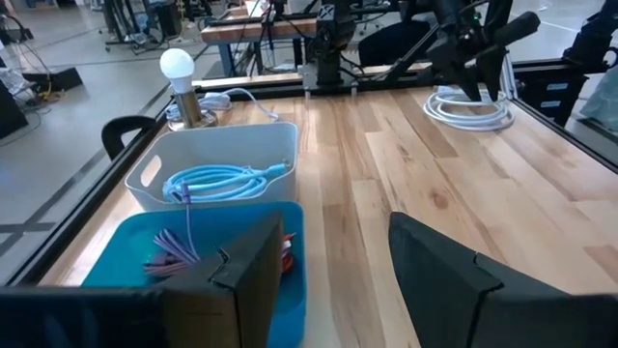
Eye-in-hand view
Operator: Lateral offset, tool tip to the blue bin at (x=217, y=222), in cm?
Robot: Left 11.3 cm
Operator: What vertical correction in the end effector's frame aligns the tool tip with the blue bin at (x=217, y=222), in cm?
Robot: Down 10.7 cm
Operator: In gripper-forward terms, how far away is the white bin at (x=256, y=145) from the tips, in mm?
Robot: 366 mm
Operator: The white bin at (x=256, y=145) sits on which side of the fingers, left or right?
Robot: Left
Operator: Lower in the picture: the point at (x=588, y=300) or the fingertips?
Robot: The point at (x=588, y=300)
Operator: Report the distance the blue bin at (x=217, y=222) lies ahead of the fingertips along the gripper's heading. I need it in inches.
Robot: 8.1 in
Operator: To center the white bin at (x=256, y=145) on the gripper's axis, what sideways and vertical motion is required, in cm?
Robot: Left 9.5 cm, down 6.2 cm
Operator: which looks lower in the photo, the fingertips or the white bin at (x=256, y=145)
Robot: The fingertips
